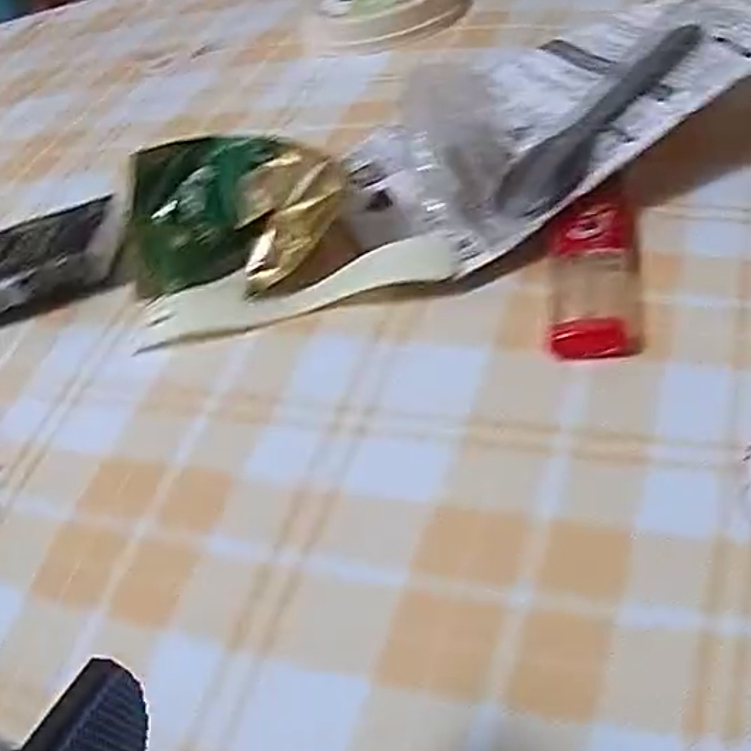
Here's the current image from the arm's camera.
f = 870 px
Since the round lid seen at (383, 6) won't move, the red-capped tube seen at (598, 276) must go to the left in the image to meet it.
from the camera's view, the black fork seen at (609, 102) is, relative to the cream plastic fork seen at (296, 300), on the right.
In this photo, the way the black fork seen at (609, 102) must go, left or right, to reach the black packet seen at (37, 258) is left.
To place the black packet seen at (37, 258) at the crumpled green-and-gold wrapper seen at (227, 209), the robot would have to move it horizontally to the right in the image.
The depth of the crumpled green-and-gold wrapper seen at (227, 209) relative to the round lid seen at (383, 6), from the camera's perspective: closer.
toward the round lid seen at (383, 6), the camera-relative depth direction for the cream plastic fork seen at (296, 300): farther
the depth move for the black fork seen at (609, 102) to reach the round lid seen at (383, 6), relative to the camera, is farther
